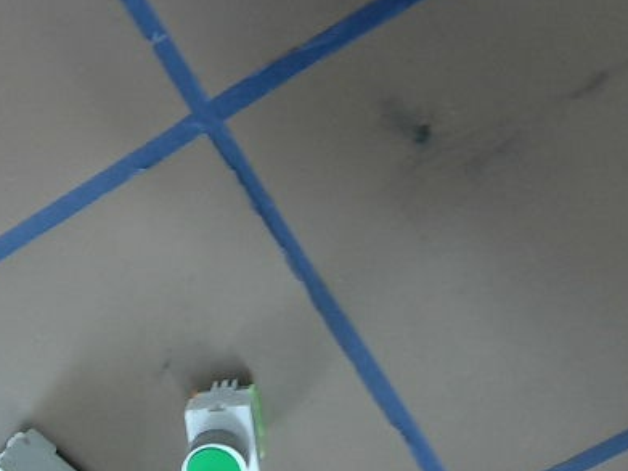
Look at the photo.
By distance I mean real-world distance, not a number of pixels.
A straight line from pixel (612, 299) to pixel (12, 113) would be 27.0 centimetres long.
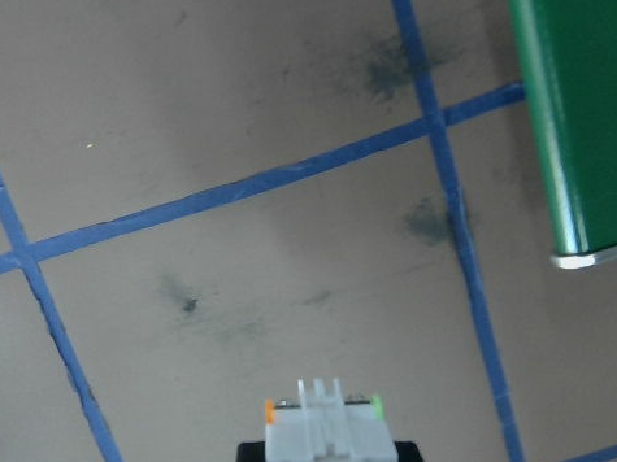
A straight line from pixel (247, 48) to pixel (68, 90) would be 10.0 centimetres long.
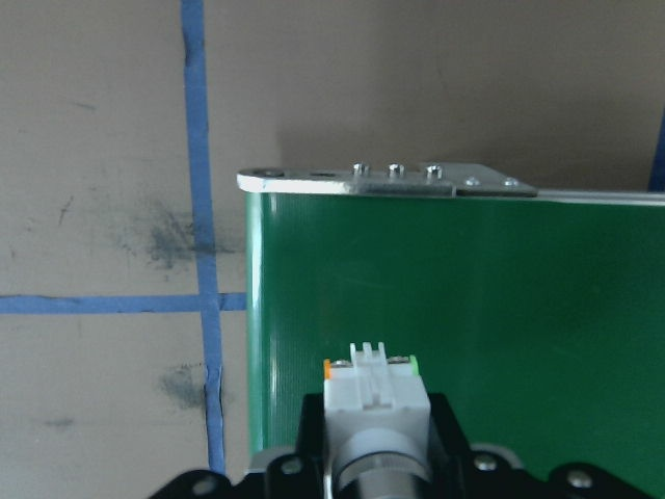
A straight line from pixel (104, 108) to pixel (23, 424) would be 19.3 centimetres long.
